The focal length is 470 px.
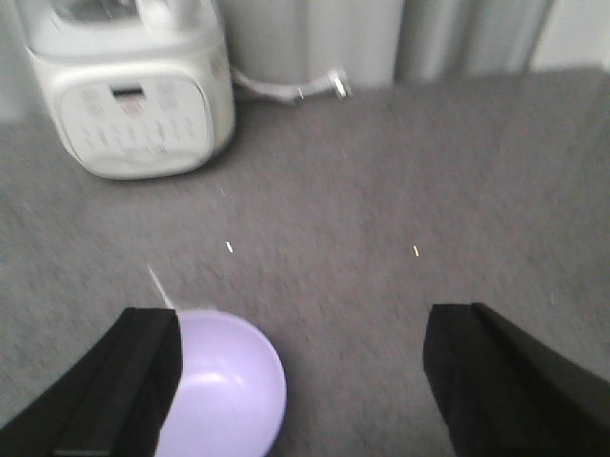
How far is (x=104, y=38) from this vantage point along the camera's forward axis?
0.464 m

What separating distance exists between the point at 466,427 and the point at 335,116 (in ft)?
1.991

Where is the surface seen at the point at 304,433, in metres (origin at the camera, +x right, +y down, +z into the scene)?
(-0.001, 0.167, 0.358)

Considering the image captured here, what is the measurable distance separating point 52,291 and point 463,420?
0.457m

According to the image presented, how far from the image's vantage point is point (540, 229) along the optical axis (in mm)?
509

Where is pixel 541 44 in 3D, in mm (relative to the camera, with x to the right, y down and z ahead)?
(366, -261, 740)

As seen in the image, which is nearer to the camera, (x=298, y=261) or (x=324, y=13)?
(x=298, y=261)

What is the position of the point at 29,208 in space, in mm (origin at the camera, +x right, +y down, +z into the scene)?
(-311, -5, 537)

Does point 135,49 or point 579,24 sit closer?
point 135,49

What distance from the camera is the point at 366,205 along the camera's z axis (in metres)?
0.537

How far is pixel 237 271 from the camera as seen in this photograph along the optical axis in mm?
468

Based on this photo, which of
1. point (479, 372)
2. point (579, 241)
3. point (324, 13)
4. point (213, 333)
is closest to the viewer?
point (479, 372)

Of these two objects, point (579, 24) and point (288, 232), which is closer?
point (288, 232)

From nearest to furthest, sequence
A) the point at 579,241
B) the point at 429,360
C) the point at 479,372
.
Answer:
the point at 479,372 < the point at 429,360 < the point at 579,241

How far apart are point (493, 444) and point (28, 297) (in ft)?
1.565

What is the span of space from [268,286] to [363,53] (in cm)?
40.4

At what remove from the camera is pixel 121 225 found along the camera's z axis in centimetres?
51.5

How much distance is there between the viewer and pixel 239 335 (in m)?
0.358

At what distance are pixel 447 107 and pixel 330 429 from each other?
1.609 feet

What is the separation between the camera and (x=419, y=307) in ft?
1.445

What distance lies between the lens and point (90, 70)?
45.6cm

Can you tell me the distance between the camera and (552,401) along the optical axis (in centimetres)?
7.5

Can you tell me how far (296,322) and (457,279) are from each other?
0.163m
